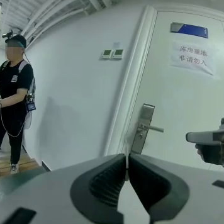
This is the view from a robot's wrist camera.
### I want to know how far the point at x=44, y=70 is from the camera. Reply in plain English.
Looks like 131.6 cm.

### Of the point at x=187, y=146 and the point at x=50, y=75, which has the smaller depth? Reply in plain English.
The nearer one is the point at x=187, y=146.

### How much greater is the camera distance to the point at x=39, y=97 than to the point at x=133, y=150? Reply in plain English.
by 72.0 cm

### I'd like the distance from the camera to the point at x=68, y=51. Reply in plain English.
105.3 cm, roughly.

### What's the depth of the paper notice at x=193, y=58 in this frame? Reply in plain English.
The camera is 42.7 cm from the paper notice at x=193, y=58.

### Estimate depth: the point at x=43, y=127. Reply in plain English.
115.3 cm or so.

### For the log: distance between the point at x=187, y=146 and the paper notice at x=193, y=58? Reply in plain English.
Around 56.2 cm.

